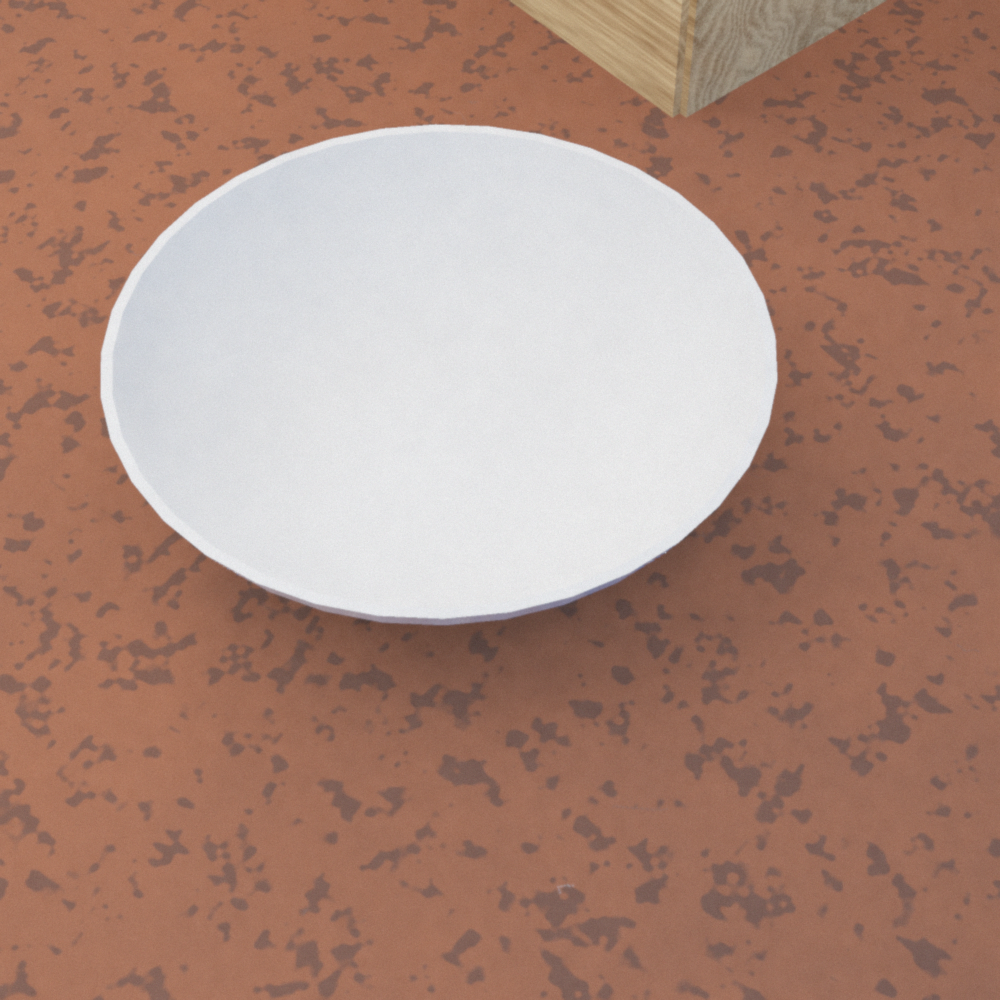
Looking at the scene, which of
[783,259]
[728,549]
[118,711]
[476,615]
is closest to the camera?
[476,615]

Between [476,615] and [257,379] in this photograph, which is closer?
[476,615]

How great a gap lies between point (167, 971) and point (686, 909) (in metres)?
0.123

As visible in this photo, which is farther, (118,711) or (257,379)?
(257,379)

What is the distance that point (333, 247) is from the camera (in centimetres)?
58.5

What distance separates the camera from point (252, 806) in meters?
0.486

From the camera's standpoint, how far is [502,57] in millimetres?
672

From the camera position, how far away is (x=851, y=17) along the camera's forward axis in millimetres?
683

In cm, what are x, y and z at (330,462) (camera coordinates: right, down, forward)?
(-4.8, -1.1, 55.1)

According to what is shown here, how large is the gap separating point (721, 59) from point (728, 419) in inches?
6.66

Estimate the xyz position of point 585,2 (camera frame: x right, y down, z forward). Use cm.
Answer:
(2.9, -16.7, 65.7)

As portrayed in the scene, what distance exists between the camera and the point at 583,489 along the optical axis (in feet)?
1.787

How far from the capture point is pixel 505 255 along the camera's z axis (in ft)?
1.933

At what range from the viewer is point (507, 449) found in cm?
55.4

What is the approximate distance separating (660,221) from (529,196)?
0.043m

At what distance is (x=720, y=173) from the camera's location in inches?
24.96

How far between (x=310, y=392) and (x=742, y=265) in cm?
12.9
